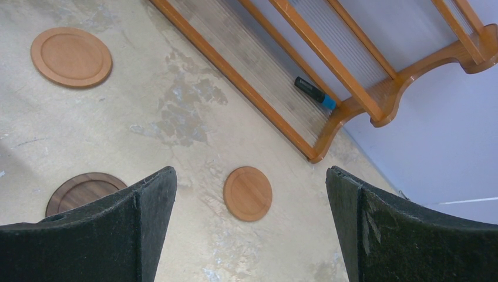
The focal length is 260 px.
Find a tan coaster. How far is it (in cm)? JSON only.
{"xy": [248, 193], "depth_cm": 42.0}
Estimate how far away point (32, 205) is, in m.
0.281
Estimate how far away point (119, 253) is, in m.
0.086
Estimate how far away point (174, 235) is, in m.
0.348
